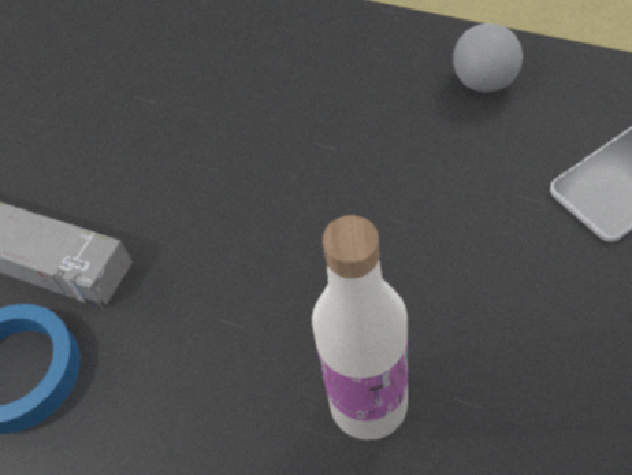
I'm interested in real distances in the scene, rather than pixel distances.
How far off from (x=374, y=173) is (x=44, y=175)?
324mm

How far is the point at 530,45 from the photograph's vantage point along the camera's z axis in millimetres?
806

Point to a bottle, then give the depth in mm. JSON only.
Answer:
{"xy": [361, 334], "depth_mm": 466}

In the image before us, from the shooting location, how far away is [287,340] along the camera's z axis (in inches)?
25.48

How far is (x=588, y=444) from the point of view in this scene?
57.7cm

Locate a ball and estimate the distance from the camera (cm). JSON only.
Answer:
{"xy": [487, 58], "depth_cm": 72.4}

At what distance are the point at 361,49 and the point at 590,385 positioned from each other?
1.377ft

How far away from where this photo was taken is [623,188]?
0.687 metres

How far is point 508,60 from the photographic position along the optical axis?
72.7 cm

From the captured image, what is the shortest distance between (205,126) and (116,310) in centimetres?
21.4

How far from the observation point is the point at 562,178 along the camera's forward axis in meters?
0.699

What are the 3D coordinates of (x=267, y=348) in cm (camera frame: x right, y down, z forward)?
(-4.0, 9.0, 64.5)

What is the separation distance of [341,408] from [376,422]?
29mm

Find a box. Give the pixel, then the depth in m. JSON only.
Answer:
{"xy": [26, 245], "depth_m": 0.681}

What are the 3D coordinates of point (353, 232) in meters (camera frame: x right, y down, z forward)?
(0.020, -0.003, 0.422)

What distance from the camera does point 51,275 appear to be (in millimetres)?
663

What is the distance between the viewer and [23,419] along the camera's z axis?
0.615 m
